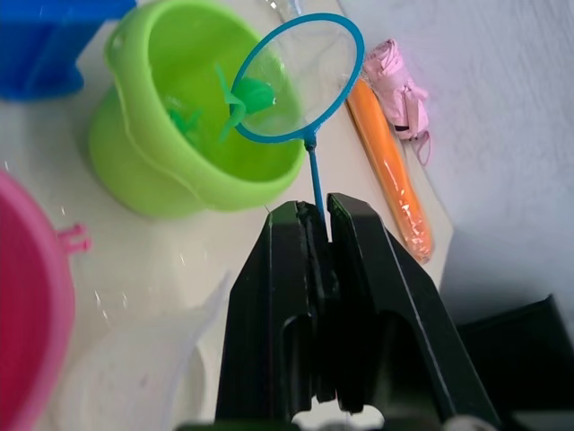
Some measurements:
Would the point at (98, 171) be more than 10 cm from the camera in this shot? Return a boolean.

True

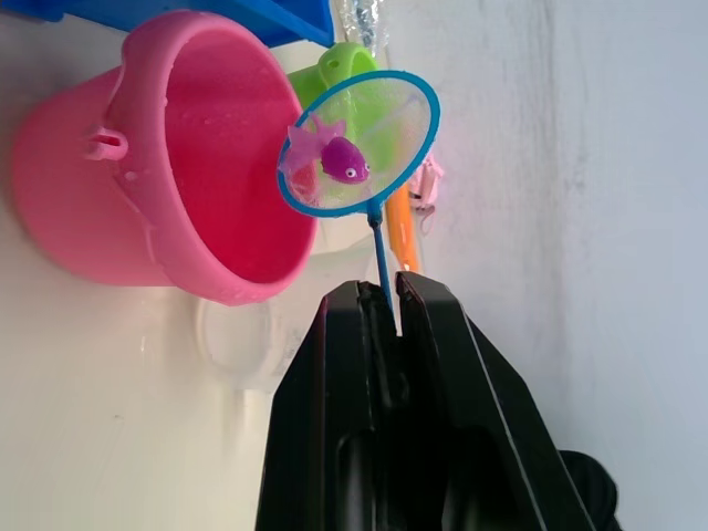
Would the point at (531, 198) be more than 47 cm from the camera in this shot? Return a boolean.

True

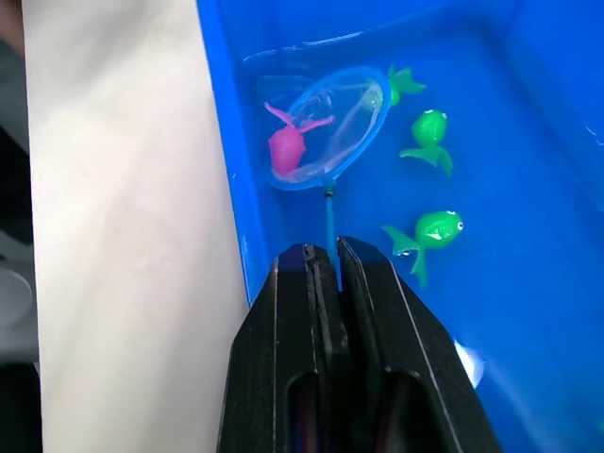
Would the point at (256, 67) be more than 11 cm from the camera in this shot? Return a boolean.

True

